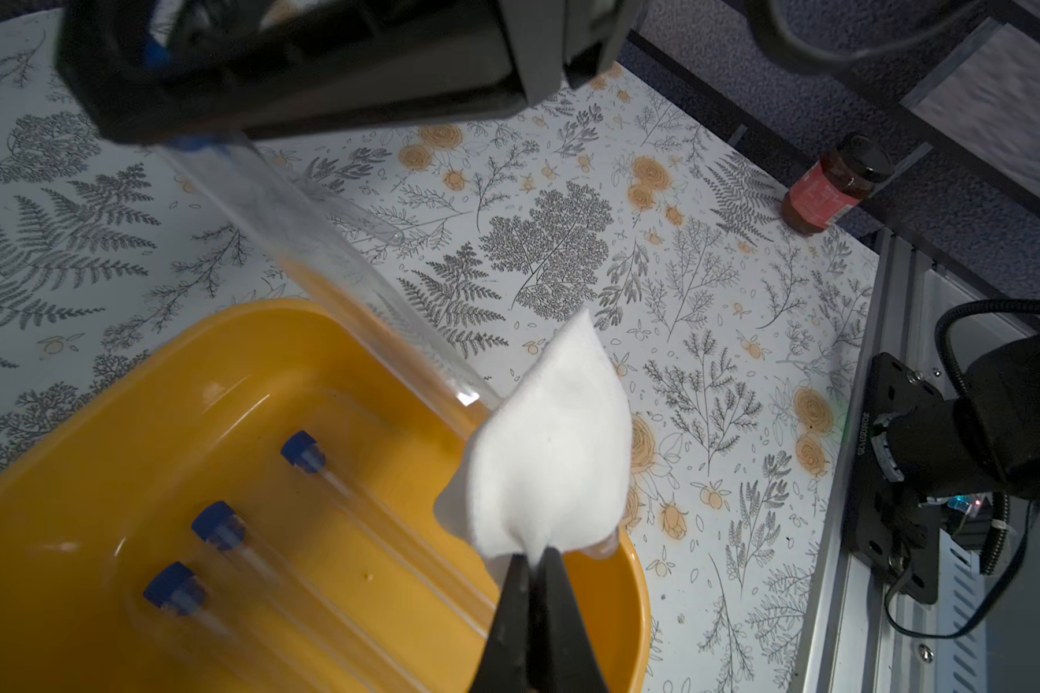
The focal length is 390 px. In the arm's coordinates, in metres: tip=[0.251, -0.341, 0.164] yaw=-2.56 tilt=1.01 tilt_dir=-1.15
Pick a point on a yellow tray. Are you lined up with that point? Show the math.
Yellow tray: pixel (150, 418)
Going straight down, the gripper lands at: (467, 575)
Error right in the image ~ -0.148 m
Error up in the image ~ 0.055 m
Image right, in the arm's axes = (cos(yaw), sin(yaw)) = (cos(-2.56), sin(-2.56)) = (-0.836, -0.549)
Image up, in the arm's axes = (-sin(yaw), cos(yaw)) = (0.549, -0.836)
Move = error right * image right + error up * image up = -0.148 * (-0.836, -0.549) + 0.055 * (0.549, -0.836) = (0.154, 0.035) m
Goal = tip + move = (0.251, -0.341) + (0.154, 0.035) = (0.405, -0.306) m
Distance to move = sqrt(0.154**2 + 0.035**2) = 0.158 m
Lined up (within 0.02 m)? 0.158 >= 0.02, so no
